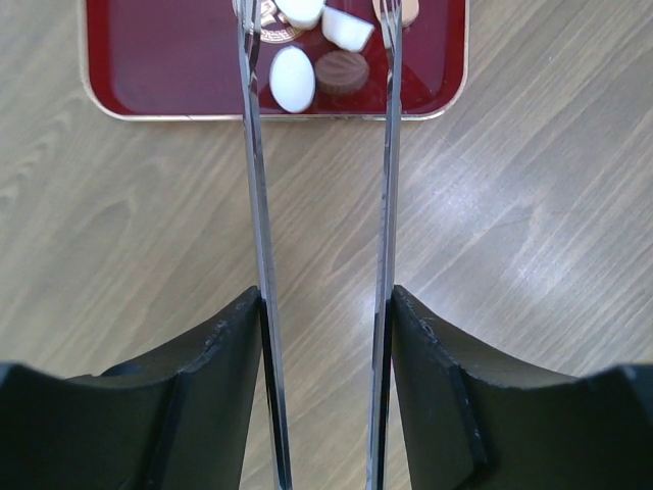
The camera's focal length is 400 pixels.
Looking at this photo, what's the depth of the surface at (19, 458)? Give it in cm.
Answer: Looking through the camera, the surface at (19, 458) is about 4 centimeters away.
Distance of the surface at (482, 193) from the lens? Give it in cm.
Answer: The range from the camera to the surface at (482, 193) is 27 centimeters.
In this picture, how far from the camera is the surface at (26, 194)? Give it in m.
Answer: From where the picture was taken, the surface at (26, 194) is about 0.28 meters away.
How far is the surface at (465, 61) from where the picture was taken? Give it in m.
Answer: From the viewpoint of this photo, the surface at (465, 61) is 0.25 meters away.
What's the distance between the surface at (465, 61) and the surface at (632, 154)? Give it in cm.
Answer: The distance of the surface at (465, 61) from the surface at (632, 154) is about 13 centimeters.
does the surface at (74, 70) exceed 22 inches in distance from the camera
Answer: No
